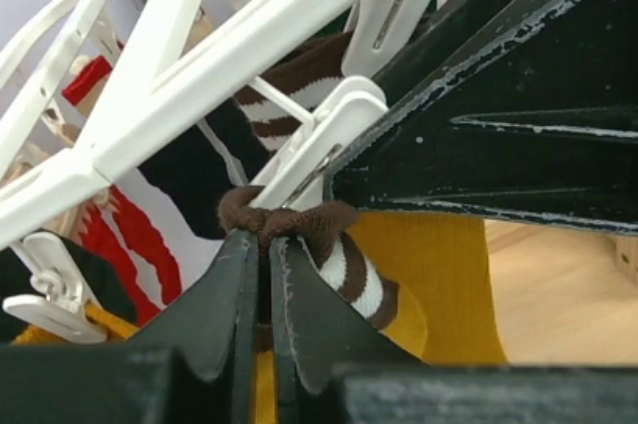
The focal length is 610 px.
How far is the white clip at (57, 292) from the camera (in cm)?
20.3
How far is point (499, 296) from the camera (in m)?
0.64
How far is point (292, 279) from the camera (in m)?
0.10
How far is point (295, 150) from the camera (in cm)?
15.8
